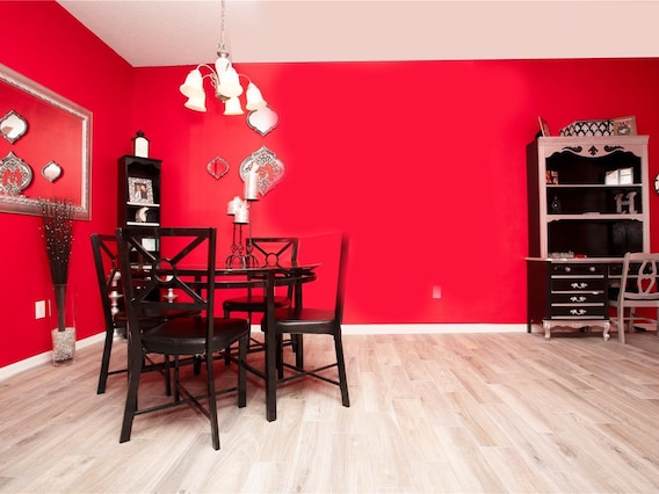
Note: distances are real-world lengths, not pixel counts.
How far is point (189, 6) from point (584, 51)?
12.9 ft

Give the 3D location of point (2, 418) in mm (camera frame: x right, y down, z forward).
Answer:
(-1692, 887, 1833)

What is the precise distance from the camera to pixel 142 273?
1.61 metres

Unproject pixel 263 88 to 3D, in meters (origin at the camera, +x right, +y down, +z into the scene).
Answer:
(-0.71, -1.73, 3.82)

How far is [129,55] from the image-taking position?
12.2 ft

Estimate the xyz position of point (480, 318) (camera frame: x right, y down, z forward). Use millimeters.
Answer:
(1614, 759, 3691)

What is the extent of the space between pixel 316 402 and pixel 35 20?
3504mm

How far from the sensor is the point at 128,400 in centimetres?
157

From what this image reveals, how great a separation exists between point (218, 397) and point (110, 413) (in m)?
0.55

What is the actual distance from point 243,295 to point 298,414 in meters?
2.02

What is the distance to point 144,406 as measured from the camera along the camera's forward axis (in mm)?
1955

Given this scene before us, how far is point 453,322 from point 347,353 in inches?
54.0

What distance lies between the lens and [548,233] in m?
3.66

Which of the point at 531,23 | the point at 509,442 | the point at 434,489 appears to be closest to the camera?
the point at 434,489

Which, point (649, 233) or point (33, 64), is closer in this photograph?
point (33, 64)

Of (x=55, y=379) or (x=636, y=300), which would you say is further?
(x=636, y=300)

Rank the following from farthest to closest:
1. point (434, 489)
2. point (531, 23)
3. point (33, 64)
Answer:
point (531, 23) > point (33, 64) > point (434, 489)

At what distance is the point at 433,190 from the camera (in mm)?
3746

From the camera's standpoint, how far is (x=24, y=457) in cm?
148

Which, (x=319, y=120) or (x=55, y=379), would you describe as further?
(x=319, y=120)

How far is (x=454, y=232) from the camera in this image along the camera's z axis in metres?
3.73

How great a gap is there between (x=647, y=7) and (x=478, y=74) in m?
1.40

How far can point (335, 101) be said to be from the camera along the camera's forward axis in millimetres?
3806
